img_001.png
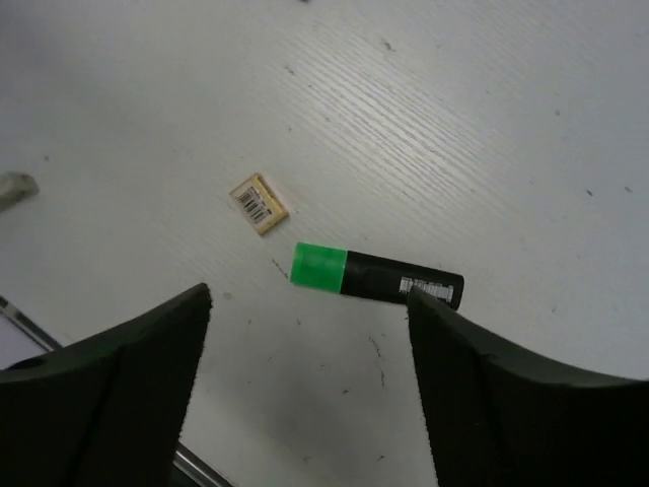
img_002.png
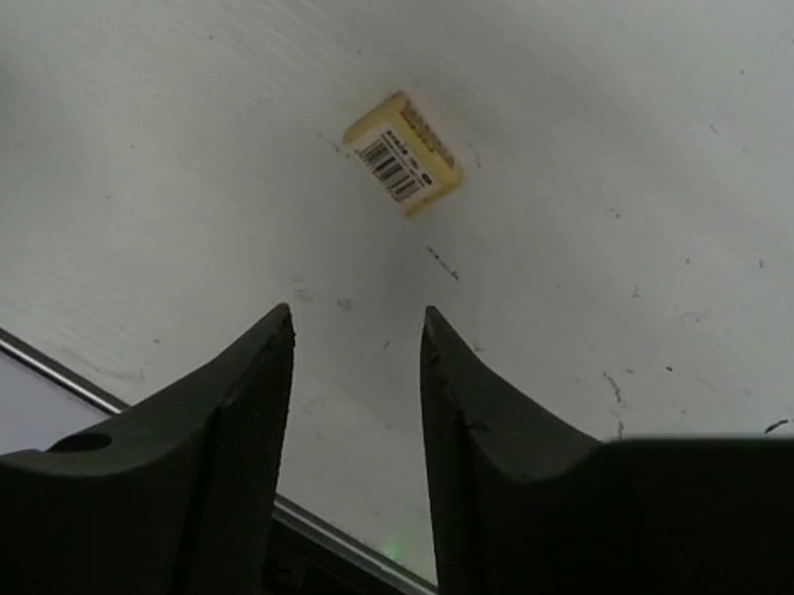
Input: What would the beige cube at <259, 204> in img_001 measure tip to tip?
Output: 3 cm
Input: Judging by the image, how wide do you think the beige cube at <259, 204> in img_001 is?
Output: 2 cm
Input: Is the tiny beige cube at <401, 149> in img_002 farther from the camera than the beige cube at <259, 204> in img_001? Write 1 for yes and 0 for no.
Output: 0
